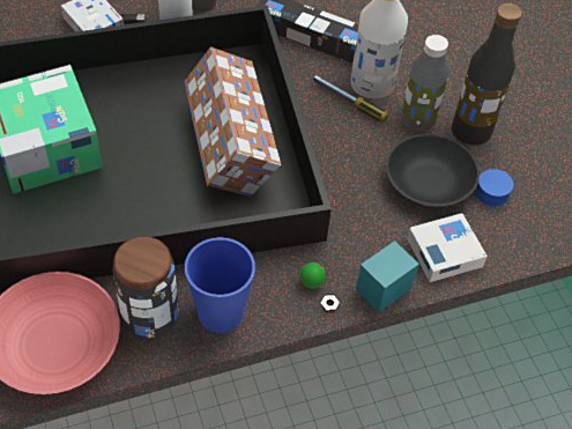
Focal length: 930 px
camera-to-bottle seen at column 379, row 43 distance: 136 cm
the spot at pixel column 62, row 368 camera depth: 115 cm
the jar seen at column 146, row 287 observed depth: 109 cm
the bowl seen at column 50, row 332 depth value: 118 cm
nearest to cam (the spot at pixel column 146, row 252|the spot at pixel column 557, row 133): the spot at pixel column 146, row 252
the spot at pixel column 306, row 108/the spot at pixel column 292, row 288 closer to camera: the spot at pixel column 292, row 288
